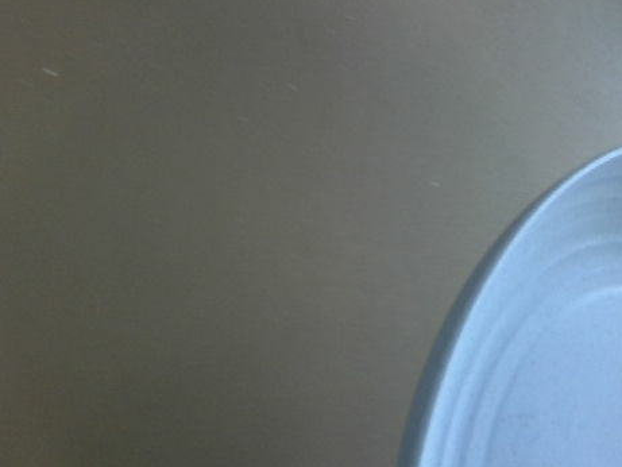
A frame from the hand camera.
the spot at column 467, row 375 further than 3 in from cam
Yes.
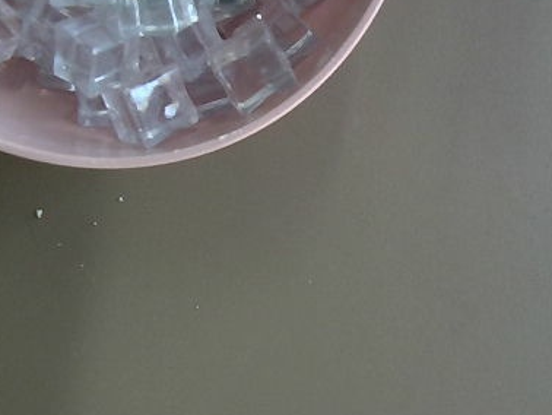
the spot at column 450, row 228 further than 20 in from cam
No.
